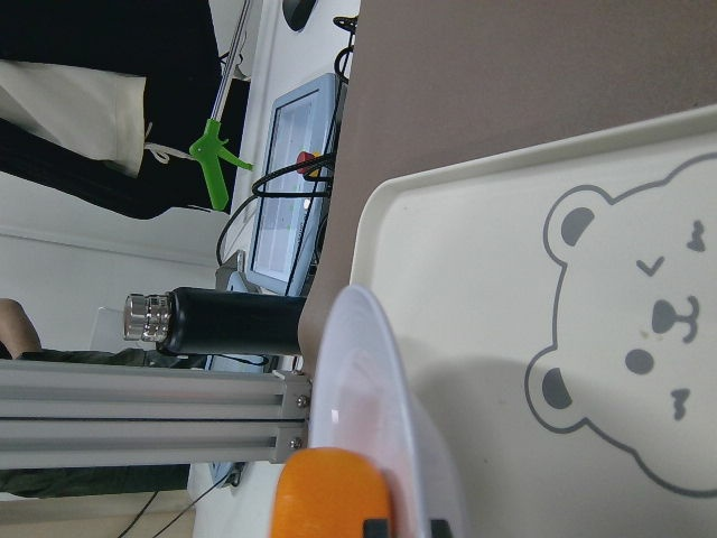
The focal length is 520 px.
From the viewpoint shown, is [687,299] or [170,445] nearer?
[687,299]

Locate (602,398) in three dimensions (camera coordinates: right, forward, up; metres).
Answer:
(0.094, 0.199, -0.050)

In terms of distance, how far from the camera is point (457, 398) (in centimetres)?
26.8

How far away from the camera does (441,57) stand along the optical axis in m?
0.329

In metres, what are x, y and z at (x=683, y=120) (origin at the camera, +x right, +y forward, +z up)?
(0.114, 0.180, 0.051)

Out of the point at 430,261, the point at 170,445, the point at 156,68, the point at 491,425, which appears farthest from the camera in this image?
the point at 156,68

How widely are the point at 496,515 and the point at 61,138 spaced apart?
3.245 ft

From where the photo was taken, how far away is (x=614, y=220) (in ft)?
0.673

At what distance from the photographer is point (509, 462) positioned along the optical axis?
23.2 centimetres

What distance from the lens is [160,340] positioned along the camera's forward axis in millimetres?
549

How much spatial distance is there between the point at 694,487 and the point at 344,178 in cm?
31.8

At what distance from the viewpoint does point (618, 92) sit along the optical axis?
0.705 ft

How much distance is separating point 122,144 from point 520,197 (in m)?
0.926

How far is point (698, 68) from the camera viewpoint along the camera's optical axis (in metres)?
0.188

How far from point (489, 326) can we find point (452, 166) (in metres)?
0.091

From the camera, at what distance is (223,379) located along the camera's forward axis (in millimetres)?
380

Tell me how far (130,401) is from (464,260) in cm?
24.2

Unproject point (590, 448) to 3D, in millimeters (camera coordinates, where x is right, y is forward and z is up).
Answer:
(90, 199, -70)

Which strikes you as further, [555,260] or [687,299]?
[555,260]

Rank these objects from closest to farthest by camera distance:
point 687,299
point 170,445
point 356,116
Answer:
point 687,299 → point 170,445 → point 356,116

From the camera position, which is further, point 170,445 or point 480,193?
point 170,445

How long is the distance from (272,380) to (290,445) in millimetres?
52

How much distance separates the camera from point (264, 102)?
977 mm
